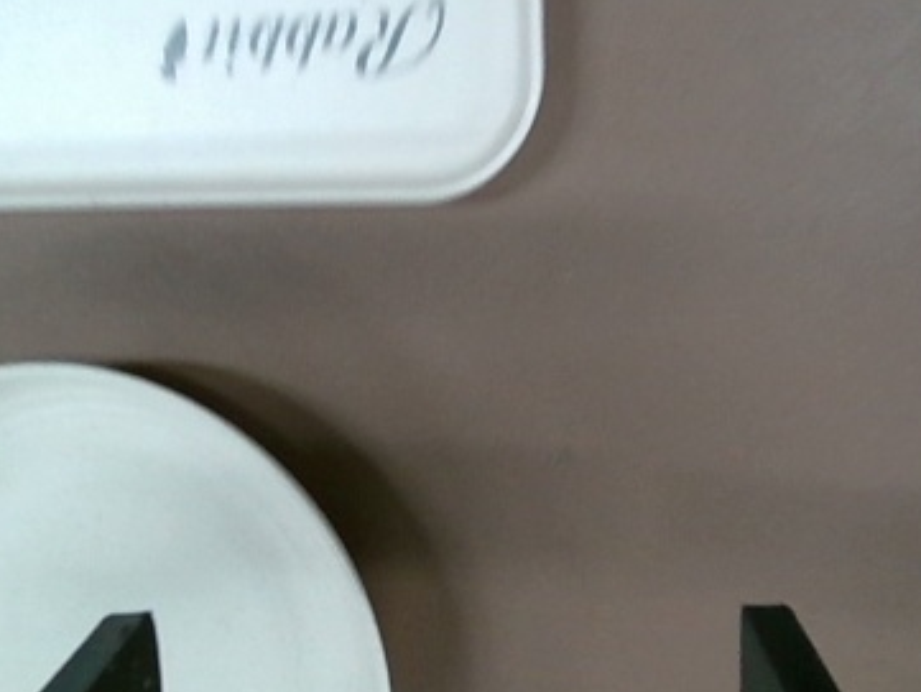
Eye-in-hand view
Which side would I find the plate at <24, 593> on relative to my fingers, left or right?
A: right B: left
B

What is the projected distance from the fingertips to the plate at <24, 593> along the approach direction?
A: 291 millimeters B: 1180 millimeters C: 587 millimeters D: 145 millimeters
D

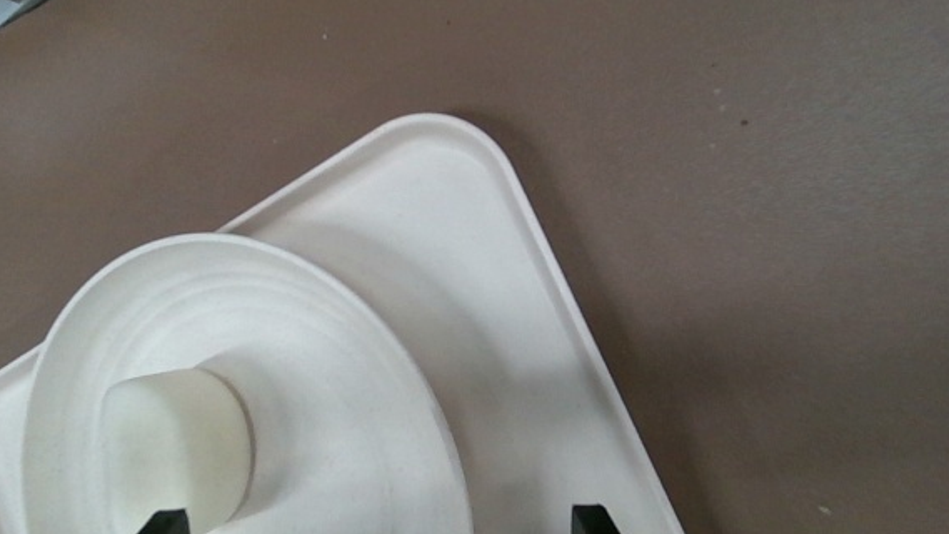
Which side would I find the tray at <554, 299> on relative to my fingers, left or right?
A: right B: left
A

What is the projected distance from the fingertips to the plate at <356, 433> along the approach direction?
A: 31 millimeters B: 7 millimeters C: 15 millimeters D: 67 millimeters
D

